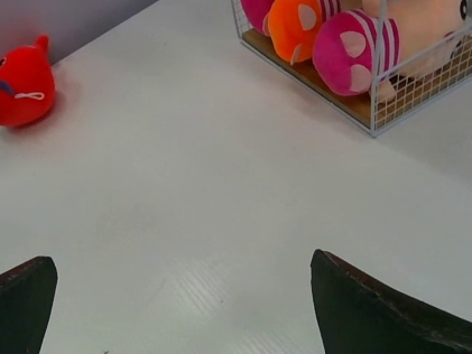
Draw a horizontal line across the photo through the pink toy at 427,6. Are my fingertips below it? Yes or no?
Yes.
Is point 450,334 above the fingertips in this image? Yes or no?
No.
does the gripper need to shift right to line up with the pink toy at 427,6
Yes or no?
yes
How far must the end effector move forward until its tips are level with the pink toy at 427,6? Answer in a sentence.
The axial distance from the jaws to the pink toy at 427,6 is 363 mm.
